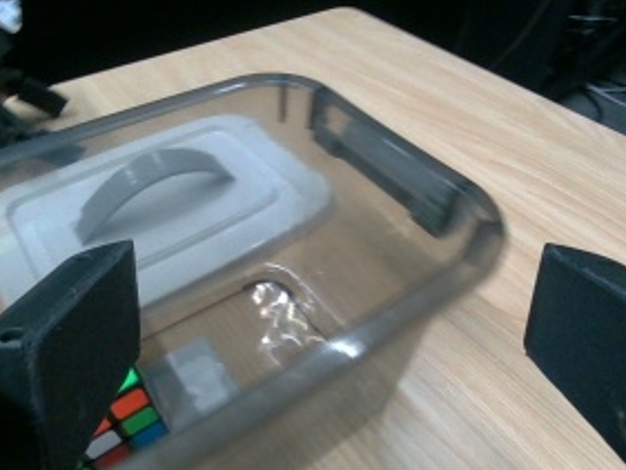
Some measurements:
nearer to lens (pixel x=571, y=350 / pixel x=517, y=16) = pixel x=571, y=350
front-most of pixel x=74, y=116, pixel x=408, y=373 = pixel x=408, y=373
distance between pixel x=482, y=165 and pixel x=74, y=116 = 14.8 inches
